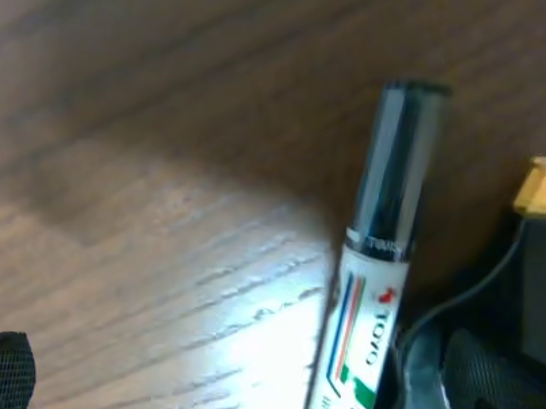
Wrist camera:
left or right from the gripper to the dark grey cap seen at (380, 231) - right
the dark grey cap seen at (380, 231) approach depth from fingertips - 0.012 m
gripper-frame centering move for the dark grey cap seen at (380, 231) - right by 0.032 m, then up by 0.026 m
